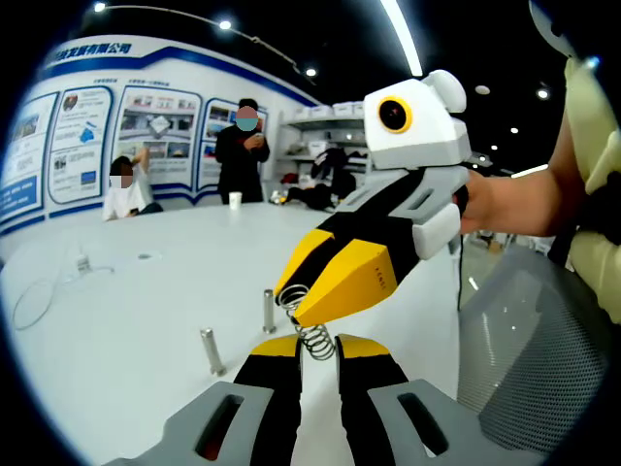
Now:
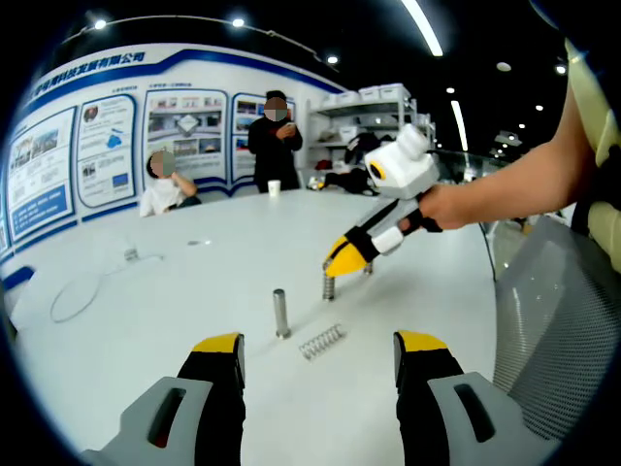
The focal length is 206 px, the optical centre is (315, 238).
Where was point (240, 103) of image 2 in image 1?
[213, 108]
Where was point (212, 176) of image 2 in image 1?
[178, 182]
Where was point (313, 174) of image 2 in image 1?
[277, 187]
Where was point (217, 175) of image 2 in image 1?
[183, 181]
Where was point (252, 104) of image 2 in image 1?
[225, 111]
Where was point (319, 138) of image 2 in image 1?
[288, 151]
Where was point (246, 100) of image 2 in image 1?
[220, 106]
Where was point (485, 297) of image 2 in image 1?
[447, 330]
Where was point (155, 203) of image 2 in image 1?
[118, 206]
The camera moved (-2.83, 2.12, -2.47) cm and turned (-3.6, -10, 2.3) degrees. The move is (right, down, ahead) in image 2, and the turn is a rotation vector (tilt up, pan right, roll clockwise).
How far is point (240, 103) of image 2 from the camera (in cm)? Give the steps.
In image 1: (213, 108)
Lens distortion: too large to triangulate
Depth ≈ 192.6 cm
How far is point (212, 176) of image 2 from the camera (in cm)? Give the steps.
In image 1: (178, 182)
Lens distortion: too large to triangulate
Depth ≈ 201.7 cm
